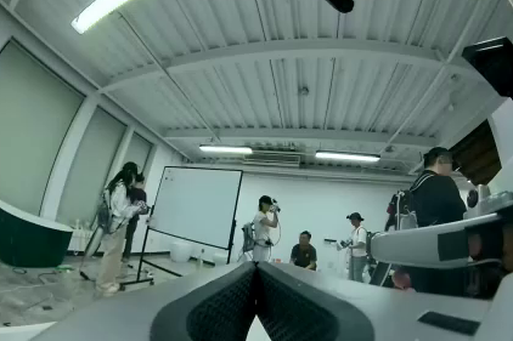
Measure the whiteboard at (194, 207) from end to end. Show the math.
Real span ≈ 109.8 cm
Edge pixels: (188, 239), (202, 169)
Span in the image = √((202 − 188)² + (239 − 169)²) = 71 px
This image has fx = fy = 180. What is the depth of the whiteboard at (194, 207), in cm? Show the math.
Distance = focal length × real span ÷ span in the image = 180 × 109.8 ÷ 71 = 278.4 cm
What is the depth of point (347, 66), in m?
2.472
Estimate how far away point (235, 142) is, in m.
5.196
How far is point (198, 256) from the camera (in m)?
4.573
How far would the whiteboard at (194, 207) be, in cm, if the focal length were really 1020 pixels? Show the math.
Distance = focal length × real span ÷ span in the image = 1020 × 109.8 ÷ 71 = 1577.4 cm
